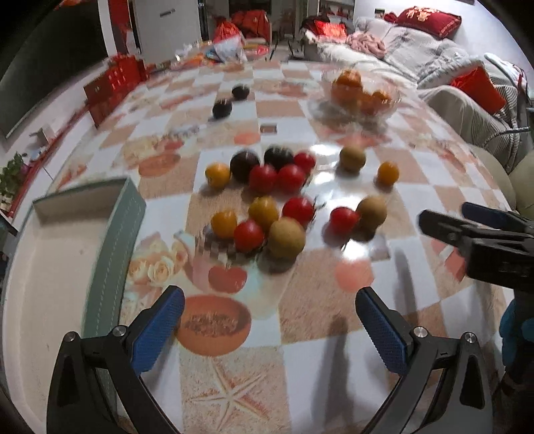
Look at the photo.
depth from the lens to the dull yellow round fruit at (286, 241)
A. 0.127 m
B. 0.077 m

A.

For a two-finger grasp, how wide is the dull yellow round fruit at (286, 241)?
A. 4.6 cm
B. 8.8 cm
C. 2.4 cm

C.

